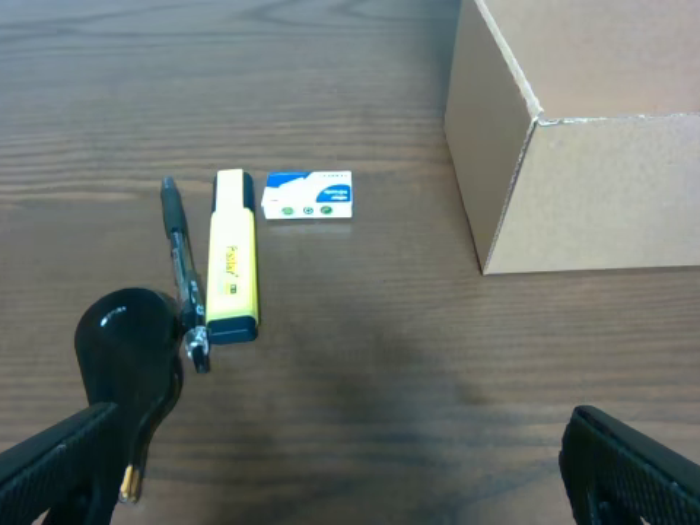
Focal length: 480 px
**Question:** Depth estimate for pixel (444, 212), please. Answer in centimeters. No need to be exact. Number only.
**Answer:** 29

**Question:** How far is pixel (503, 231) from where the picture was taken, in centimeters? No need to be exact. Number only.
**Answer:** 23

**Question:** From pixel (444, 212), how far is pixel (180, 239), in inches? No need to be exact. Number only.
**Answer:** 6

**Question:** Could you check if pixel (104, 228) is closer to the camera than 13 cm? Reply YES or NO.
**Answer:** NO

